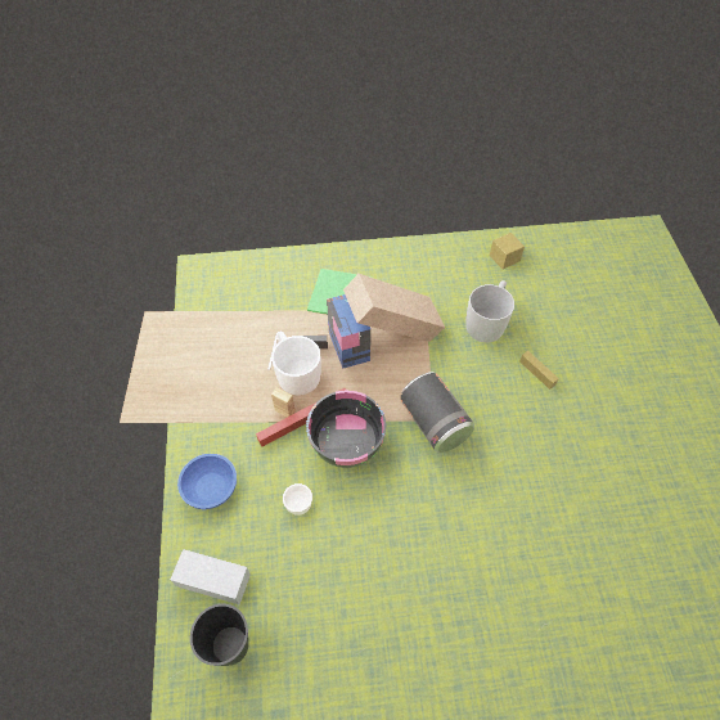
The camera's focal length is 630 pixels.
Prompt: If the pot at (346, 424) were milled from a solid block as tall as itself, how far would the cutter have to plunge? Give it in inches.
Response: 2.0 in

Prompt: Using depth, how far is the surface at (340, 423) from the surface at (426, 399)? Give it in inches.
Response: 5.9 in

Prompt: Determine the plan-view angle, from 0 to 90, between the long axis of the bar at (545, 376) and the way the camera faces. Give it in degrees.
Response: 38°

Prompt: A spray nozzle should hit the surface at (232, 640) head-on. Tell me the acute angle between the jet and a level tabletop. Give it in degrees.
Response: 90°

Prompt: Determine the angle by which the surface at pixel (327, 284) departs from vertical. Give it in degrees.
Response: 90°

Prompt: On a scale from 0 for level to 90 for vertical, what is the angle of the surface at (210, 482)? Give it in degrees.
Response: 0°

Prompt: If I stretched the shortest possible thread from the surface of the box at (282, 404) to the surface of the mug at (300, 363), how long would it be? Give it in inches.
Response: 0.8 in

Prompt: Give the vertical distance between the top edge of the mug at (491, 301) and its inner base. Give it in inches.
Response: 2.6 in

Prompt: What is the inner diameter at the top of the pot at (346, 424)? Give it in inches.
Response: 4.5 in

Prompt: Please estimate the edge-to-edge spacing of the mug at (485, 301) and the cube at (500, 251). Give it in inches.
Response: 2.9 in

